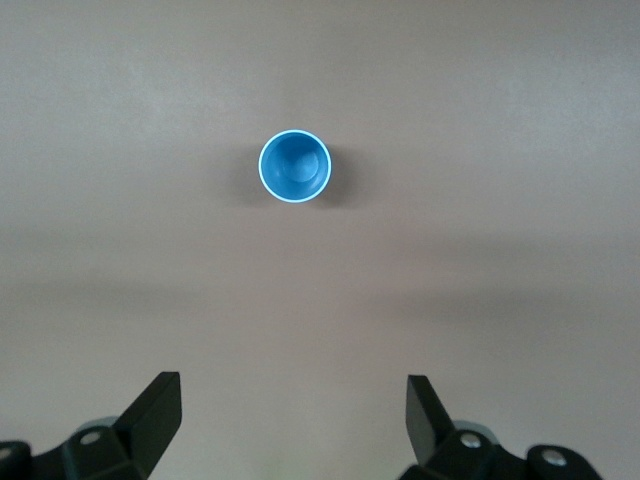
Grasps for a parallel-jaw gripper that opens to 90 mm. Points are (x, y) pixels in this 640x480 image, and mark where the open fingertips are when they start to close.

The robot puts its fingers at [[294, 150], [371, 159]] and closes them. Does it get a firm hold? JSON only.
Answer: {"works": false, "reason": "slips"}

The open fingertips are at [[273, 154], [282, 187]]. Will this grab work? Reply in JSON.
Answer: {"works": false, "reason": "too_narrow"}

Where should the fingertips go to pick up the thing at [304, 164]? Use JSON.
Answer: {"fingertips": [[283, 126], [285, 205]]}

